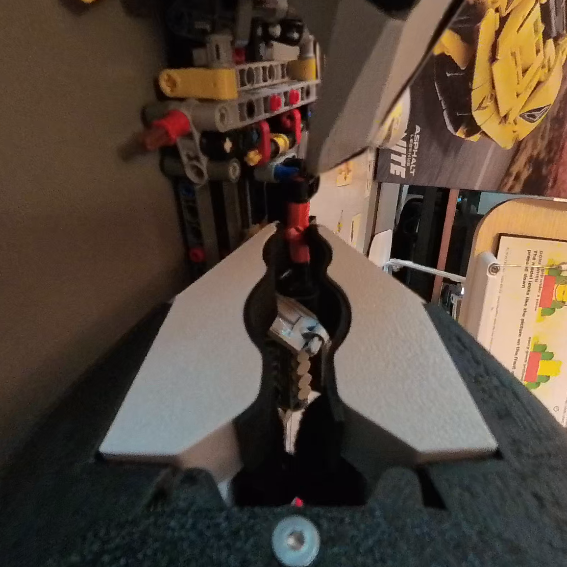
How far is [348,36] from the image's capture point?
86 mm

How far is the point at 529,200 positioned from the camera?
400 mm

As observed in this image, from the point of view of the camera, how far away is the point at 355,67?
90 millimetres

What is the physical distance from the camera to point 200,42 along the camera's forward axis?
11.0cm

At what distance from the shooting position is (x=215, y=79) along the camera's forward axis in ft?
0.347

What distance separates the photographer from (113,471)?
64 mm

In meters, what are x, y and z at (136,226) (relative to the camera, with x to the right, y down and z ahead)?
(-0.045, -0.018, 0.124)

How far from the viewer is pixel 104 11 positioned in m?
0.100

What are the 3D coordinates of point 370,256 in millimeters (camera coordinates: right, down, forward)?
(107, -36, 468)

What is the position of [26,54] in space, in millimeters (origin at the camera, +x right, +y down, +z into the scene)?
(-55, -50, 86)

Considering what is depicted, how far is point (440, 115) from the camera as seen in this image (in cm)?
37.9

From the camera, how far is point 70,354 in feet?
0.365

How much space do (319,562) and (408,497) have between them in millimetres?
16
